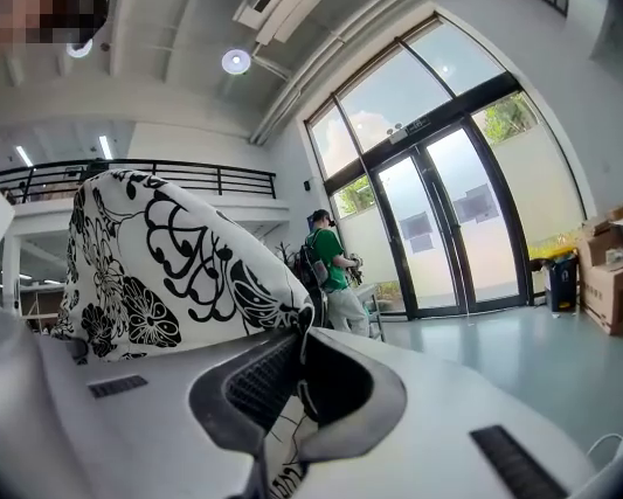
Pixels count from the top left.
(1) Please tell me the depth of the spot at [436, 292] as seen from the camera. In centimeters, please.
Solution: Estimated at 216.5 centimeters.
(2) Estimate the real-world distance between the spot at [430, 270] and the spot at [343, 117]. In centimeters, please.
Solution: I'd say 310.7 centimeters.
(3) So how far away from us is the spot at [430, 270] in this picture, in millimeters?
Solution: The spot at [430, 270] sits about 2211 millimeters away.
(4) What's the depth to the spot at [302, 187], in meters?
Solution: I'd say 3.502 meters.
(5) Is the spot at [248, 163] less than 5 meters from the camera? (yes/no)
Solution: yes
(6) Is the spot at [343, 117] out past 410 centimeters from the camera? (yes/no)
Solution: no
